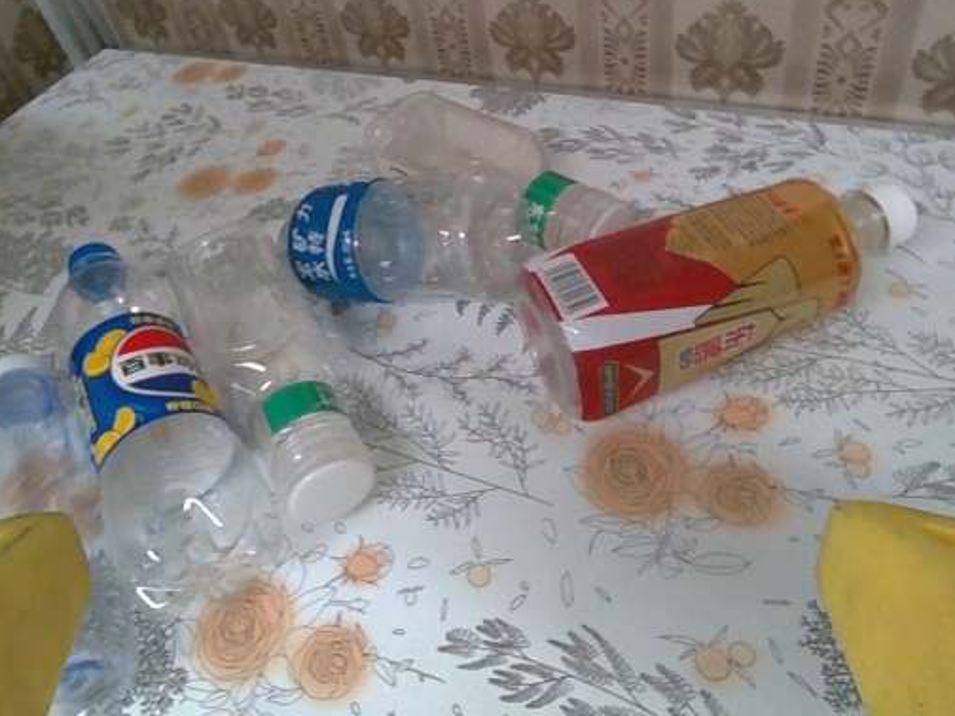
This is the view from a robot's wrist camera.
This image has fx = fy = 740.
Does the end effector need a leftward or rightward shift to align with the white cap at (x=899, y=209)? right
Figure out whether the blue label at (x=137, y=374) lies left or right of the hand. left
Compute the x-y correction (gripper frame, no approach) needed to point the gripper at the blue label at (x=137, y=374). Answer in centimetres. left: 13.5 centimeters; down: 11.1 centimeters
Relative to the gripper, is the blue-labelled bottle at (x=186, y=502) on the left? yes
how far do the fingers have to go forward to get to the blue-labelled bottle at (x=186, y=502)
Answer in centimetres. 15.1 centimeters
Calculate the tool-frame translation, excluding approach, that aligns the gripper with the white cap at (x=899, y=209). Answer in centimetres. right: 20.8 centimeters; down: 4.8 centimeters
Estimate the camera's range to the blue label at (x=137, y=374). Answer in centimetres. 32.5 centimeters
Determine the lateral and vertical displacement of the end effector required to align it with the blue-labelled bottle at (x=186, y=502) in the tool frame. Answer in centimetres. left: 10.0 centimeters; down: 13.5 centimeters
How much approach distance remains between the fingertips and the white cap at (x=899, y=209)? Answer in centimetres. 24.1 centimeters
